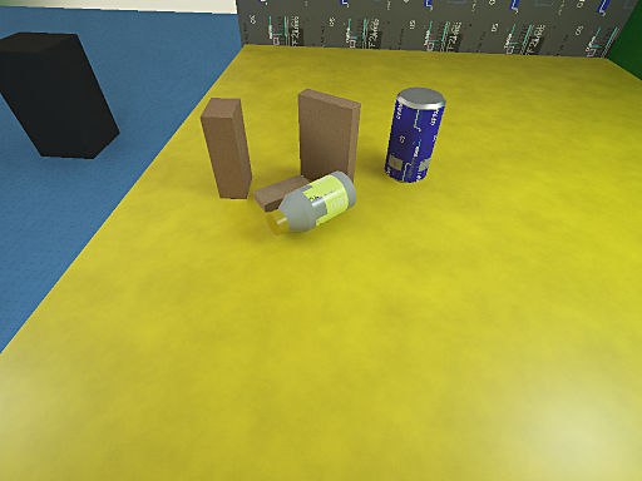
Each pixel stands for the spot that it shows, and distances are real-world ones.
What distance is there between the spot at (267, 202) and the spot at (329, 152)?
110 mm

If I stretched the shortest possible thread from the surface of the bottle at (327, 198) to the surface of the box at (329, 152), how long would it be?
16 mm

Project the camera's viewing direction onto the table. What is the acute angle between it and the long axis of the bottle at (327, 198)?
50°

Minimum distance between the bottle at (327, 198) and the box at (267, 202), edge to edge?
19 mm

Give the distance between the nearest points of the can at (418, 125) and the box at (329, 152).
62 mm

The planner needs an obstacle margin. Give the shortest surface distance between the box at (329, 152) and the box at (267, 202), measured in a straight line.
11 mm

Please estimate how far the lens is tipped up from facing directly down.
45°

